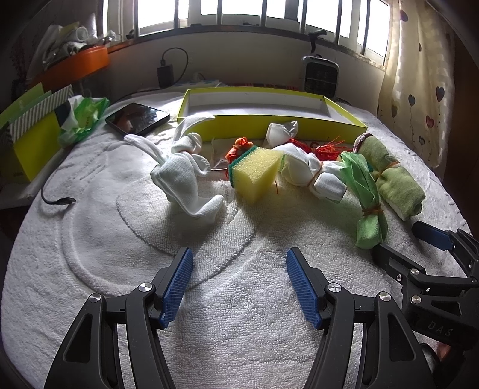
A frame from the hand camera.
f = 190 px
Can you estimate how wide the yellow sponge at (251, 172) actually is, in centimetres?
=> 3.4 cm.
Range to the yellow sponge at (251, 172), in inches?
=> 5.3 in.
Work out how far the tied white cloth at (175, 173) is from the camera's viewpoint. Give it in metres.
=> 0.132 m.
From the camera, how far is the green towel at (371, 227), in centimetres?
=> 11.8 cm.
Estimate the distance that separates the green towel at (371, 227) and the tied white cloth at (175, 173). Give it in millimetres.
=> 159 mm.
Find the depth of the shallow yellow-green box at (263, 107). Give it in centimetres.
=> 29.9 cm.
